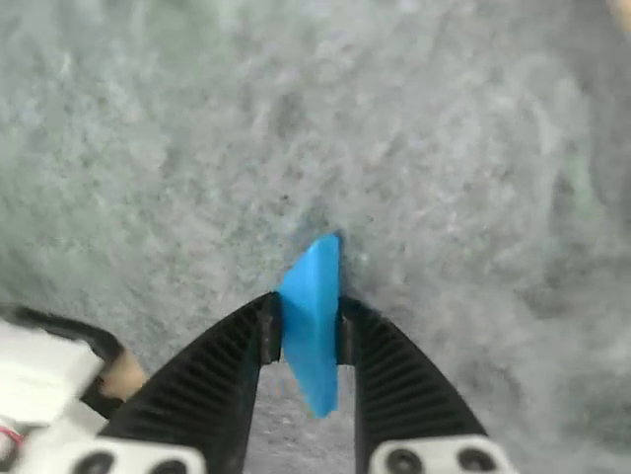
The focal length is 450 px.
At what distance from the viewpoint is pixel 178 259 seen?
0.423 feet

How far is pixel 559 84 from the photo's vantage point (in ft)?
0.280

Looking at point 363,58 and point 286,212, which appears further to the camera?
point 286,212

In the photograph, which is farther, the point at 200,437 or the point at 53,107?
the point at 53,107

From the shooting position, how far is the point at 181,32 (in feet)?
0.304

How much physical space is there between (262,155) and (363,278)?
4.2 centimetres

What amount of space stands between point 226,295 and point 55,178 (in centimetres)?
5.6

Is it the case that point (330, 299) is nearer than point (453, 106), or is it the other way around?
point (453, 106)

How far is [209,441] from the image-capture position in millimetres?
80

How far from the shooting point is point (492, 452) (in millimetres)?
76

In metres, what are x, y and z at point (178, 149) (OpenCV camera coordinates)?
(-0.032, -0.020, 0.109)

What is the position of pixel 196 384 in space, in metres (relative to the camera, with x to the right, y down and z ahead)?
(-0.023, 0.031, 0.091)

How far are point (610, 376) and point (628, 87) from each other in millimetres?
78

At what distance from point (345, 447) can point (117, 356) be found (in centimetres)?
8.8

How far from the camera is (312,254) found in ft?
0.374

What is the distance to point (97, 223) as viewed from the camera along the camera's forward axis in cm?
12.7

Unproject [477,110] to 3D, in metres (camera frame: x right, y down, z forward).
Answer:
(0.034, -0.025, 0.091)

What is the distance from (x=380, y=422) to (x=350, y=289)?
0.138ft

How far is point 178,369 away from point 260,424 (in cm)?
8.1

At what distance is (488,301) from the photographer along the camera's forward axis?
0.116 meters

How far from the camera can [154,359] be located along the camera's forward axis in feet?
0.515
